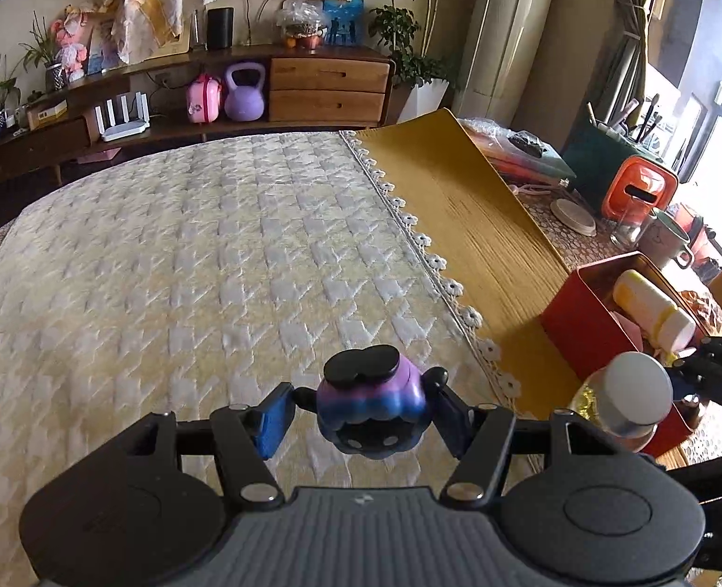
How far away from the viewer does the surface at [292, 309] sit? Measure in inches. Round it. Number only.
11
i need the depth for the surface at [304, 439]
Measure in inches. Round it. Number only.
8
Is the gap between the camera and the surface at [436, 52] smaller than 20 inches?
No.
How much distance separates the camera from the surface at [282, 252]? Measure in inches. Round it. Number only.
12
